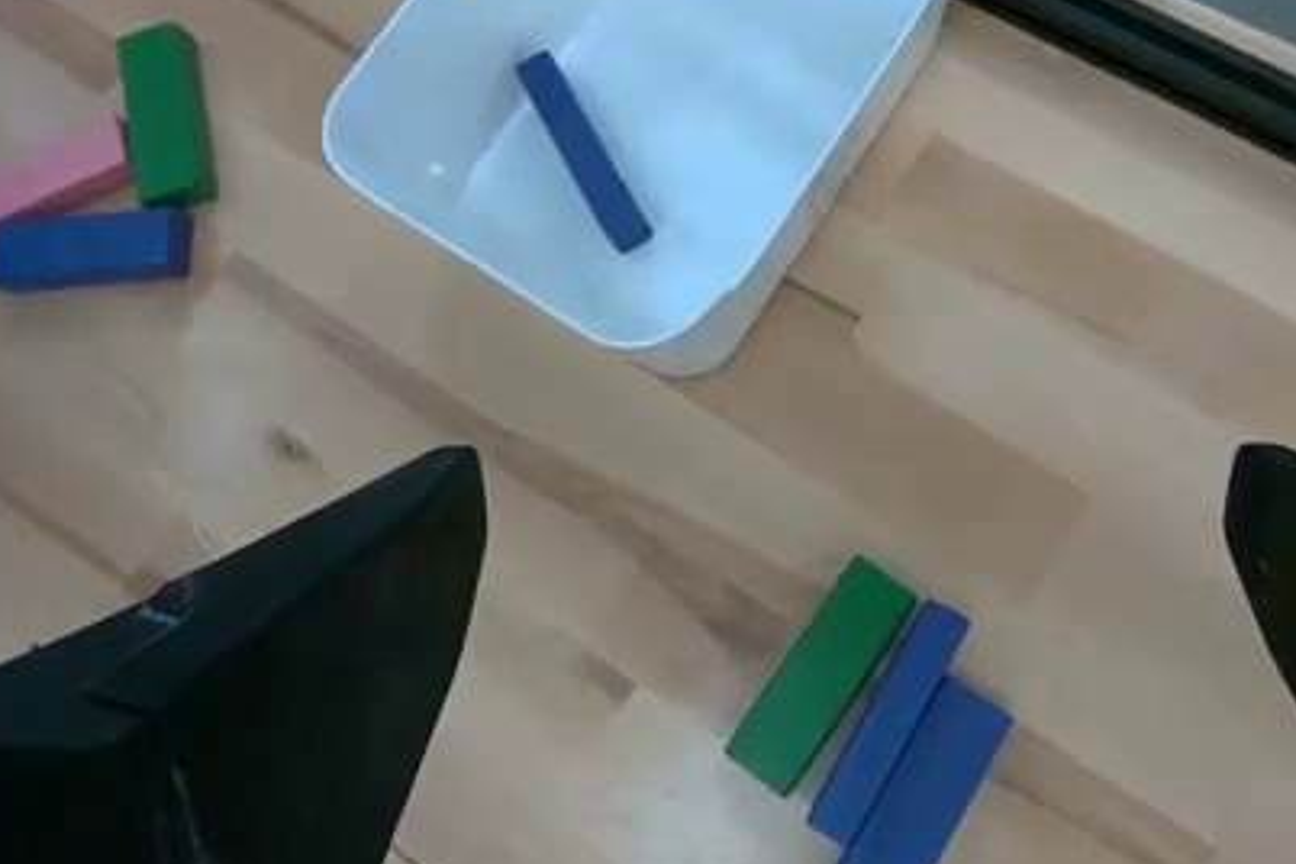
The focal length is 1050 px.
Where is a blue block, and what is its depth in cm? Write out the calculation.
Position in the image: (933, 636)
Edge pixels: (826, 836), (946, 611)
Apparent size = √((946 - 826)² + (836 - 611)²) = 255 px
Physical size ≈ 7.4 cm
Distance from the camera = focal length × physical size / apparent size = 1050 × 7.4 / 255 = 30.5 cm
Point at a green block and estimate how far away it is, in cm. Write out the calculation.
Position in the image: (833, 656)
Edge pixels: (755, 774), (887, 575)
Apparent size = √((887 - 755)² + (774 - 575)²) = 239 px
Physical size ≈ 7.3 cm
Distance from the camera = focal length × physical size / apparent size = 1050 × 7.3 / 239 = 32.1 cm
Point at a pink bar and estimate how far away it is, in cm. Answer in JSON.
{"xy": [53, 182], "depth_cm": 40.0}
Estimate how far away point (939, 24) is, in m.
0.382
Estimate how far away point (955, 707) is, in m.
0.318
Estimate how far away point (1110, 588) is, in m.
0.339
